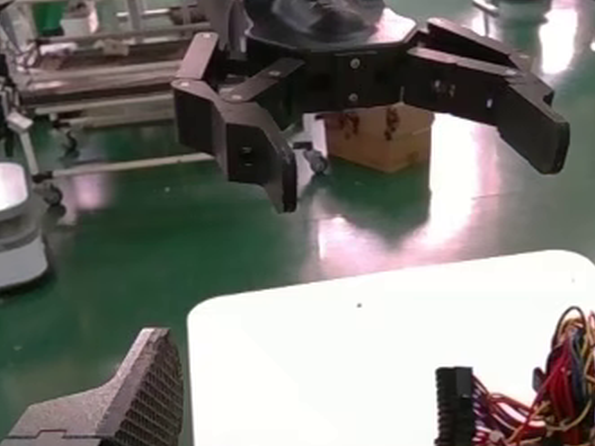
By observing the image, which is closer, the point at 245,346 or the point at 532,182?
the point at 245,346

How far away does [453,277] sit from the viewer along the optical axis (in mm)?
1084

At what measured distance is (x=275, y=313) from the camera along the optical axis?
104.0 cm

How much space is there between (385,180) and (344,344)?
6.739 feet

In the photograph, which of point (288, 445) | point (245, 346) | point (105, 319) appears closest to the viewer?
point (288, 445)

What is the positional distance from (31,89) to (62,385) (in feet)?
5.073

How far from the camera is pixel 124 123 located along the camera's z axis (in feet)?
12.342

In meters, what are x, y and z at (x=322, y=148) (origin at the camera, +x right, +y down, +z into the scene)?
(0.109, -0.295, 3.227)

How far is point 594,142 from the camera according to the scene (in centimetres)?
316.4

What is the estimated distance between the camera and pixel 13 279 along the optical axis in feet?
8.213

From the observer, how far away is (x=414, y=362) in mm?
923

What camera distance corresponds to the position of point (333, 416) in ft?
2.791

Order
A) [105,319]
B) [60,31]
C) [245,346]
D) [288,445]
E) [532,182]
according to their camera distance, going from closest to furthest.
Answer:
[288,445]
[245,346]
[105,319]
[532,182]
[60,31]

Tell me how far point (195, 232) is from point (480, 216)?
977 mm

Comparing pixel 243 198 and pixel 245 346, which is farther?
pixel 243 198

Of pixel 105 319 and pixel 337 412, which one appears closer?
pixel 337 412

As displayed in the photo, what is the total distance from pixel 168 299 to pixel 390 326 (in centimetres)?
146.4

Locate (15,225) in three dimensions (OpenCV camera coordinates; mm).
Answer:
(-840, 15, 2457)

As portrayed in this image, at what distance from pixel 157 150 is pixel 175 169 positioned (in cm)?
23.9

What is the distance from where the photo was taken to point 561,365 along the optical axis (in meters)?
0.377

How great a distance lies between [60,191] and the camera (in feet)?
10.192

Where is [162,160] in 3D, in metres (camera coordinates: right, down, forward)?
(-0.513, -0.232, 3.150)

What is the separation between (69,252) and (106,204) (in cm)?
34.6
